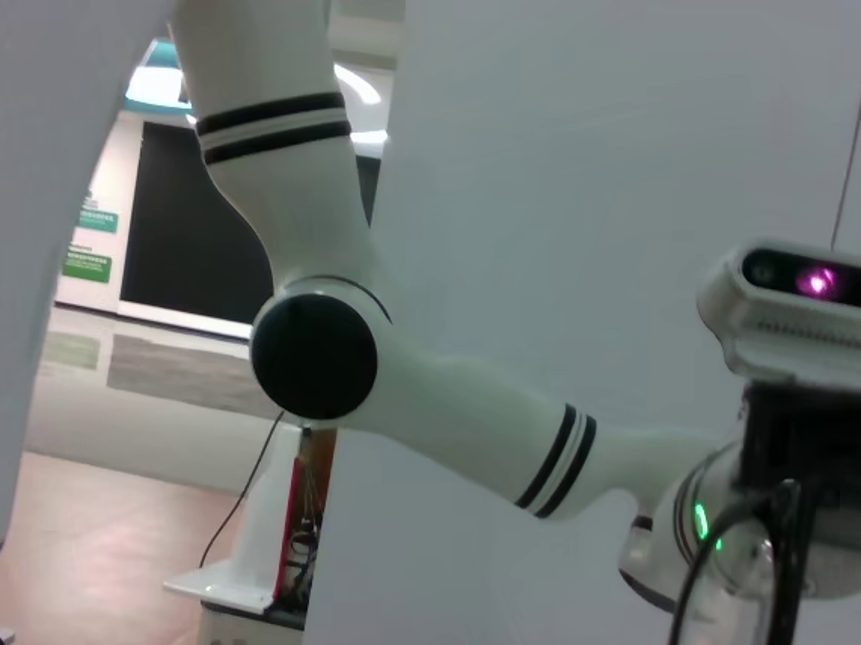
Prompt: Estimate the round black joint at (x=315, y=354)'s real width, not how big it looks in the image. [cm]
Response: The physical width of the round black joint at (x=315, y=354) comes out to 5 cm.

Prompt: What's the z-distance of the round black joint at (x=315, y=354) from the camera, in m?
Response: The round black joint at (x=315, y=354) sits 0.38 m from the camera.

